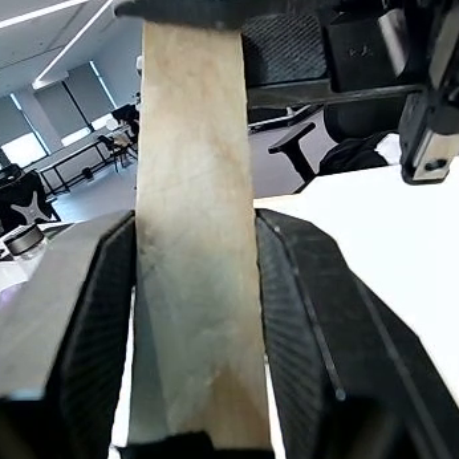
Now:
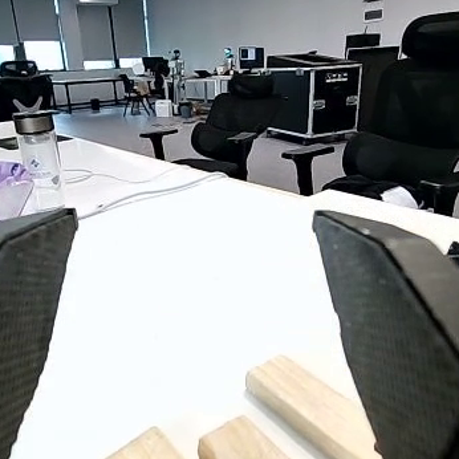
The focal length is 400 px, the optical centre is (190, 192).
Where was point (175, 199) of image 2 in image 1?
hidden
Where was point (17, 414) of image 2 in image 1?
on the gripper
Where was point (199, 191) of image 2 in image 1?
hidden
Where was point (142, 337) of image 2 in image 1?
hidden
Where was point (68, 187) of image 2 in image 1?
hidden
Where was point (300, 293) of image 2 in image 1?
hidden
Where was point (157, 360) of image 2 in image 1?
hidden
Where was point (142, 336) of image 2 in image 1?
hidden
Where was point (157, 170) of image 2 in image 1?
hidden
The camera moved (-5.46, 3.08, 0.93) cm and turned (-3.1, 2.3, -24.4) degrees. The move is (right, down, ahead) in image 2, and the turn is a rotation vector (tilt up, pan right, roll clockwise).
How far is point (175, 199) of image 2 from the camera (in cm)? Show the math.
In image 1: hidden, so can't triangulate
Depth ≈ 77.6 cm
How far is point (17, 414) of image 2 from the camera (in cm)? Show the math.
In image 1: it moves with the camera, so can't triangulate
Depth ≈ 7.1 cm
